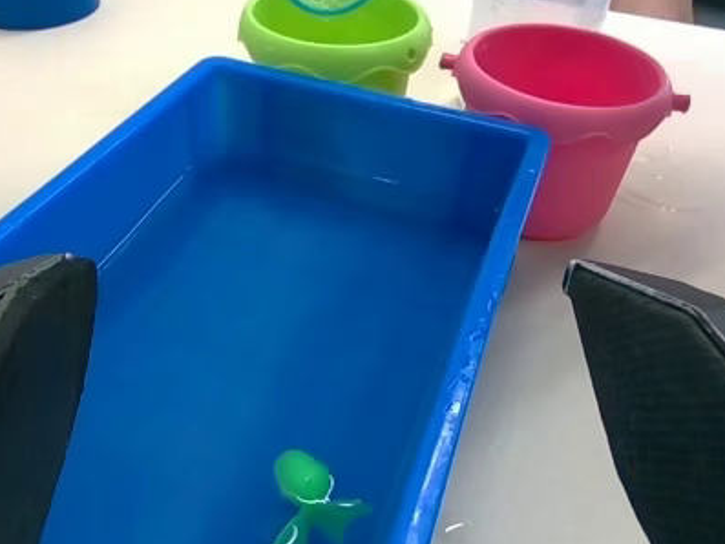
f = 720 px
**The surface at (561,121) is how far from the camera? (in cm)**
I'd say 36.4cm.

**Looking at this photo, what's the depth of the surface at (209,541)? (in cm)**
Maybe 25.0cm.

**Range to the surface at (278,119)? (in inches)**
Approximately 15.7in.

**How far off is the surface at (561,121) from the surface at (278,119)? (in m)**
Around 0.152m, point to point.

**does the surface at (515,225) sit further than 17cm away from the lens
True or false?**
True

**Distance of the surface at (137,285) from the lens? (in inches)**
It's 13.6in away.

